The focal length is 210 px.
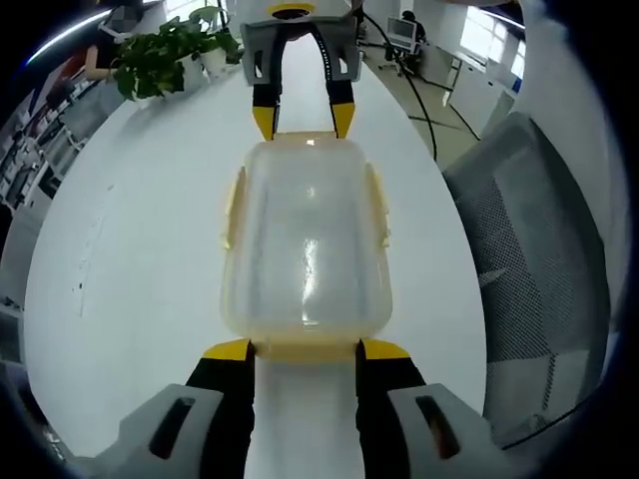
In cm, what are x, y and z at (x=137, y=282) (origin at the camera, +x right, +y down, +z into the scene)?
(-22.3, 5.1, 19.1)

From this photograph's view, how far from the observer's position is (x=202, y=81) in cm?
41.8

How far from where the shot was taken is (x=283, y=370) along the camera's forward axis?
0.161 meters

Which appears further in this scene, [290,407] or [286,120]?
[286,120]

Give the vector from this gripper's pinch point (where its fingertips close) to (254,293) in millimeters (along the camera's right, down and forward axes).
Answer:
(-50, -6, 48)

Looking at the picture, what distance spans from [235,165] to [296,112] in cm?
16.1

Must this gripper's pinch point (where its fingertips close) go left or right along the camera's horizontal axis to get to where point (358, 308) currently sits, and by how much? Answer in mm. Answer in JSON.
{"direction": "right", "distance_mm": 39}

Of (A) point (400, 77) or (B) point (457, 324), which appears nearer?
(B) point (457, 324)

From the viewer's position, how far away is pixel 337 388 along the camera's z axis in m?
0.154

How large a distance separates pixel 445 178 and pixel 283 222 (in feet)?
0.835

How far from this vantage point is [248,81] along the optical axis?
13.9cm

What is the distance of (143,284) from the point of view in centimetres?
19.1

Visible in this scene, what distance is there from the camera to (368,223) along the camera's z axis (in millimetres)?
192

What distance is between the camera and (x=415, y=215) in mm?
236

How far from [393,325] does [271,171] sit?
0.198 meters

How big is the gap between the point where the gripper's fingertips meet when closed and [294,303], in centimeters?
4.6

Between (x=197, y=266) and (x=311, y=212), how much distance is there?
0.446 feet

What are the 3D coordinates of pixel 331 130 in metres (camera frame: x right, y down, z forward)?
(0.026, -0.179, 0.305)

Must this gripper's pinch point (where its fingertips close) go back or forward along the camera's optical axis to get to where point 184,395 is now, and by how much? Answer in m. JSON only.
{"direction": "back", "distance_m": 0.077}

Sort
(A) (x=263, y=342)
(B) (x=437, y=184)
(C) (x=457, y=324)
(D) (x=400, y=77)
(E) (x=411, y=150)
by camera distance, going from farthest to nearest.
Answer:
(D) (x=400, y=77) → (E) (x=411, y=150) → (B) (x=437, y=184) → (C) (x=457, y=324) → (A) (x=263, y=342)

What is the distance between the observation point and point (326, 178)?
0.206 metres

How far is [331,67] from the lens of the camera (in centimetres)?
13.0

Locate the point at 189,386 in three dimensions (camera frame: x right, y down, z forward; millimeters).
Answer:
(-47, 54, 54)

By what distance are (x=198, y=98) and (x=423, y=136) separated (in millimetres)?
1779

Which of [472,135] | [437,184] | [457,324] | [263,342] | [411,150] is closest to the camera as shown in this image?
[263,342]

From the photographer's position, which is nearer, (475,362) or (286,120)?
(475,362)

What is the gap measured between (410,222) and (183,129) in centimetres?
44.9
